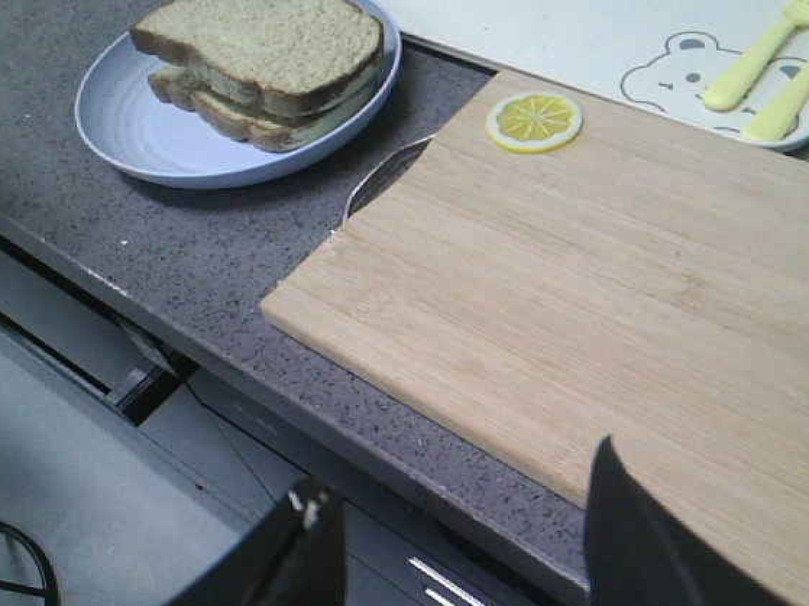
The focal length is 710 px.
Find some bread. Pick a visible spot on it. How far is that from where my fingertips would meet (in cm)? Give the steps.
Where the fingertips would meet: pixel (463, 525), depth ≈ 11.7 cm
Bread: pixel (287, 58), depth ≈ 45.0 cm
Ahead = object depth - fingertip depth = 45.0 - 11.7 = 33.3 cm
Right of the fingertips ≈ -10.3 cm
Down from the fingertips ≈ -20.3 cm
Distance = √(ahead² + right² + down²) = √(33.3² + (-10.3)² + (-20.3)²) = 40.3 cm
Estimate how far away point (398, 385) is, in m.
0.341
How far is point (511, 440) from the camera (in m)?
0.316
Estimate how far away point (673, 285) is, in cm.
35.5
